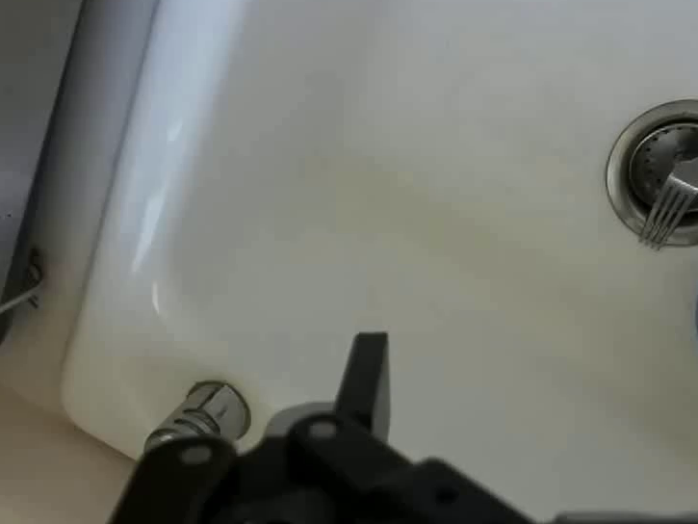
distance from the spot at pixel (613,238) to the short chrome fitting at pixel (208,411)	33.0 cm
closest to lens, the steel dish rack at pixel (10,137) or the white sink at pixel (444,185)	the steel dish rack
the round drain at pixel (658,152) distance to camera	50.9 cm
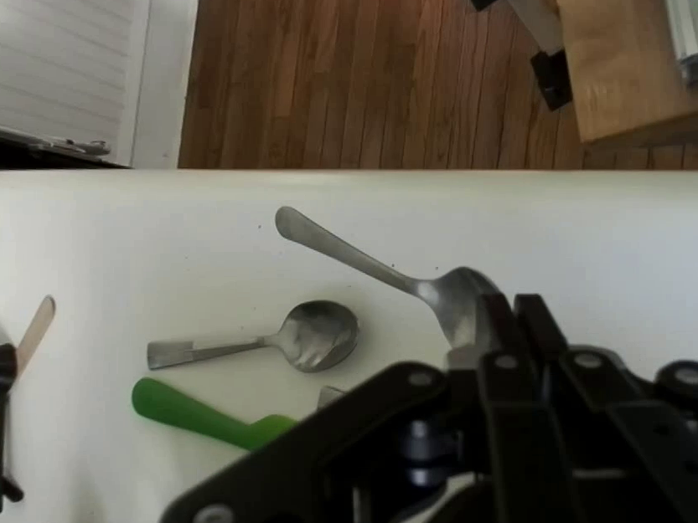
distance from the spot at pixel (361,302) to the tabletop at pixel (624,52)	18.1 cm
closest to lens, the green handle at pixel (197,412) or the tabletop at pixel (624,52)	the tabletop
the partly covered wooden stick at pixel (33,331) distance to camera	44.9 cm
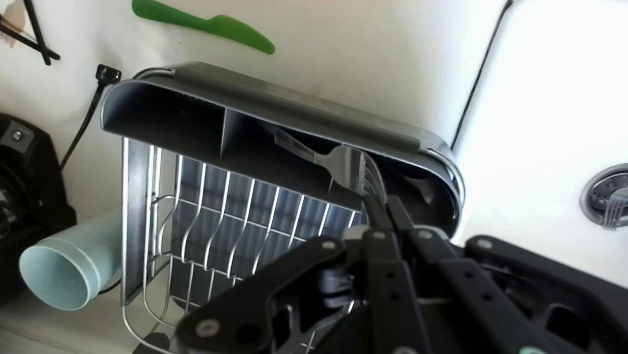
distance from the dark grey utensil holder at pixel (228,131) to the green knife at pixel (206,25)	18.4 cm
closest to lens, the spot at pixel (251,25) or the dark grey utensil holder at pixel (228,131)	the dark grey utensil holder at pixel (228,131)
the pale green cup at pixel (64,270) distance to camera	44.2 cm
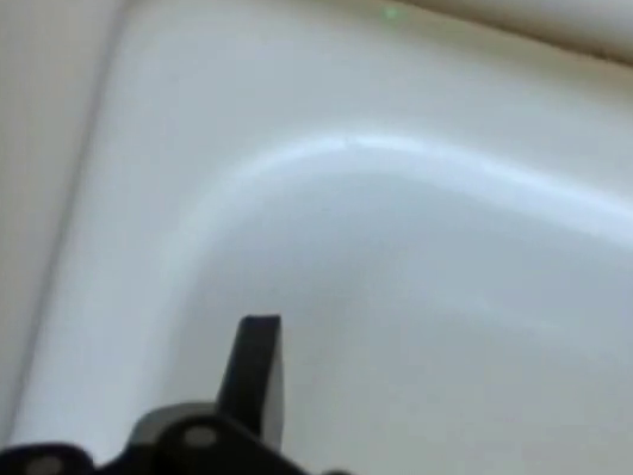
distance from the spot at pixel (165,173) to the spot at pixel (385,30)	7.6 cm
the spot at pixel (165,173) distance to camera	25.9 cm
